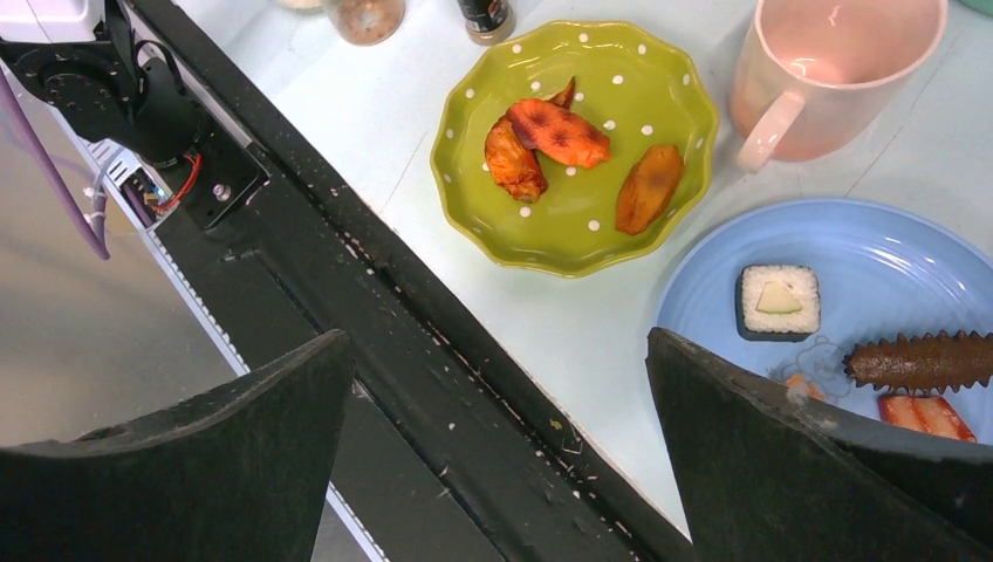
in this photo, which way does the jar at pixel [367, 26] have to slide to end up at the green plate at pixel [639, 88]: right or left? right
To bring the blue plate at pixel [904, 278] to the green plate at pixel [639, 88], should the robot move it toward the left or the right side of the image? left
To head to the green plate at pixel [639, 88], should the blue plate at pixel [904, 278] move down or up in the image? up
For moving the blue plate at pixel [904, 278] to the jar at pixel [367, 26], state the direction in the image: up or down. up
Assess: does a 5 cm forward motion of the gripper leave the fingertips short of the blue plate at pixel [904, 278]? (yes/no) Yes
